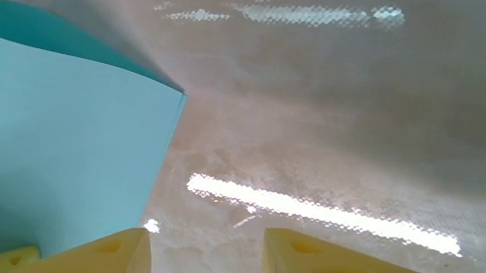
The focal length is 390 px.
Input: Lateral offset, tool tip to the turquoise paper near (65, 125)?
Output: 5.2 centimetres left
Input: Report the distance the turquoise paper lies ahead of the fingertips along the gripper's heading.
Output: 5.5 centimetres
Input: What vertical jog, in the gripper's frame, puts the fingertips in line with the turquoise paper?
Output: 0.2 centimetres up
